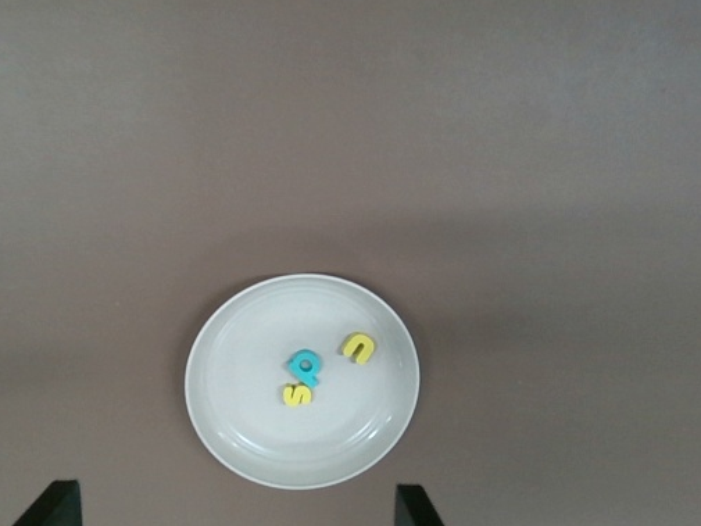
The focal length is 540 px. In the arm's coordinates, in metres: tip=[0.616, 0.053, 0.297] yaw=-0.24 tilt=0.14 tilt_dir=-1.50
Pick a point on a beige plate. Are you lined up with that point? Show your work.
Beige plate: pixel (247, 429)
Where the gripper would land: (246, 290)
Error right in the image ≈ -0.002 m
Error up in the image ≈ -0.133 m
Image right, in the arm's axes = (cos(yaw), sin(yaw)) = (cos(-0.24), sin(-0.24)) = (0.971, -0.238)
Image up, in the arm's axes = (-sin(yaw), cos(yaw)) = (0.238, 0.971)
Move = error right · image right + error up · image up = -0.002 · (0.971, -0.238) + (-0.133) · (0.238, 0.971) = (-0.034, -0.129) m
Target = tip + move = (0.616, 0.053) + (-0.034, -0.129) = (0.582, -0.076) m
Distance to move = √((-0.034)² + (-0.129)²) = 0.133 m
Lined up (within 0.02 m)? 0.133 ≥ 0.02, so no
